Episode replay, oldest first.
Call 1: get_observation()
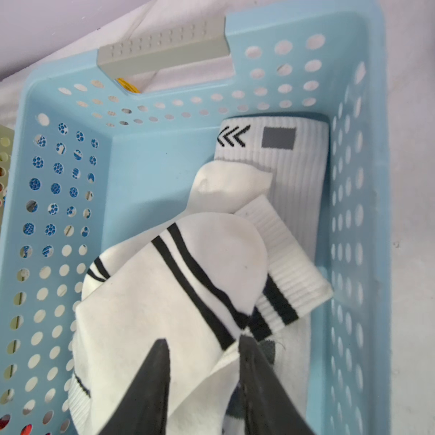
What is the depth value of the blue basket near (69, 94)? Approximately 6.9 inches.
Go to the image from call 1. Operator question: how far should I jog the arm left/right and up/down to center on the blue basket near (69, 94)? Left 3.8 inches, up 3.2 inches.
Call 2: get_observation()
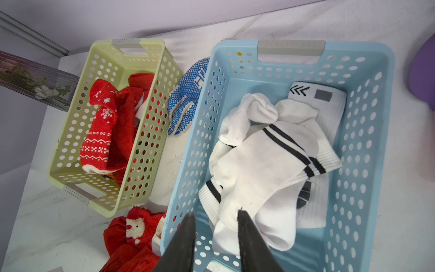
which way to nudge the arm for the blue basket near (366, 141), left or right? Right.
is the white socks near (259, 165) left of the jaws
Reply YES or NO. NO.
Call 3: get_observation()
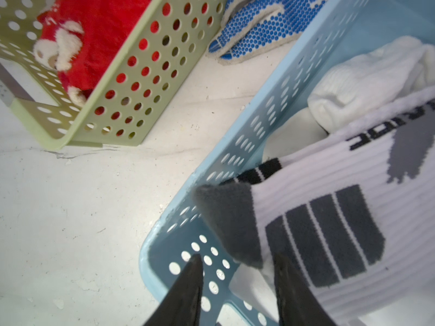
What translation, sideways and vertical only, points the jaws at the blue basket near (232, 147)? Left 0.1 inches, up 1.6 inches.
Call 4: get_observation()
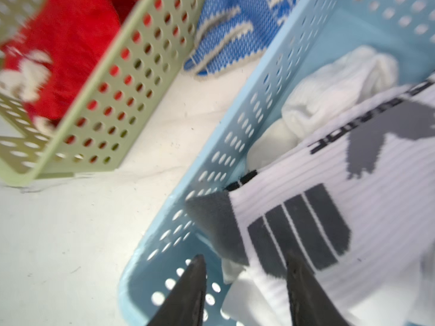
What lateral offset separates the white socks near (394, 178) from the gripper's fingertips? Right 3.4 inches.
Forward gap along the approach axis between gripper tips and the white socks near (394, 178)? Approximately 1.4 inches.
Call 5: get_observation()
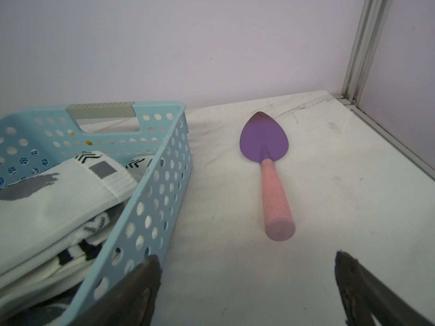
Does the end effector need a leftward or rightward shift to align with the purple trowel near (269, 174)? Right.
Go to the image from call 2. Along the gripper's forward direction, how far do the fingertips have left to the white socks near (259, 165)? Approximately 3.8 inches.
